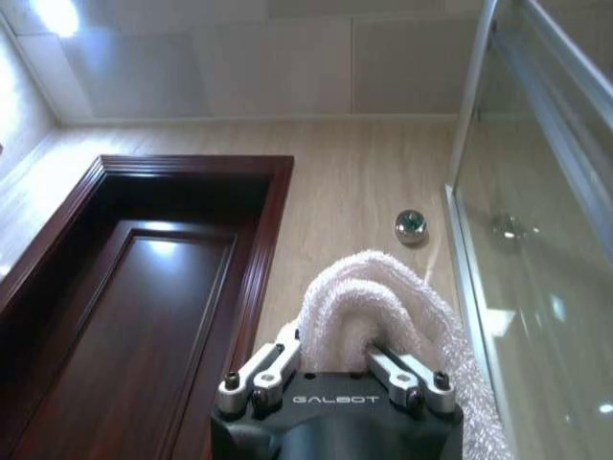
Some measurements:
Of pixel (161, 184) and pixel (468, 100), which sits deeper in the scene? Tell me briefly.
Pixel (161, 184) lies farther out.
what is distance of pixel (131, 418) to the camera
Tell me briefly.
That's 32.3 inches.
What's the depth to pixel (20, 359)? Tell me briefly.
37.2 inches, roughly.
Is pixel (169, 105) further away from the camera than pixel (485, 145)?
Yes.
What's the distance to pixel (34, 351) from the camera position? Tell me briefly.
38.2 inches or so.
